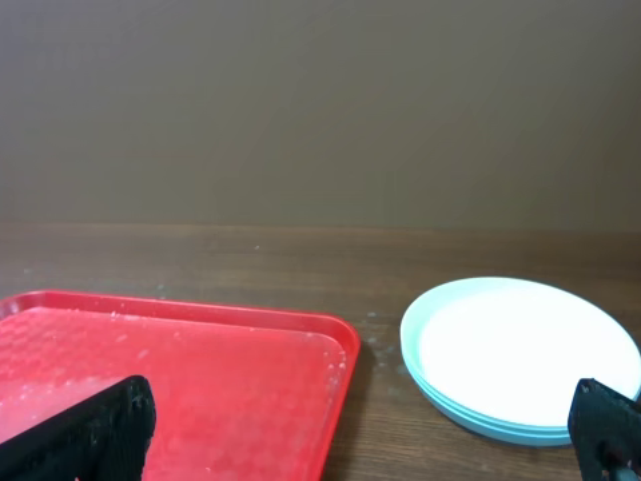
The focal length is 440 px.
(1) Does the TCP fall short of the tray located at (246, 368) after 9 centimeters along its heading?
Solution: Yep
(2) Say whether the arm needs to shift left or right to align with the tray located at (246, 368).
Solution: Left
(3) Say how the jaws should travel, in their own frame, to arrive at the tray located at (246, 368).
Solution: 10.2 centimeters to the left, then 18.8 centimeters down, then 22.4 centimeters forward
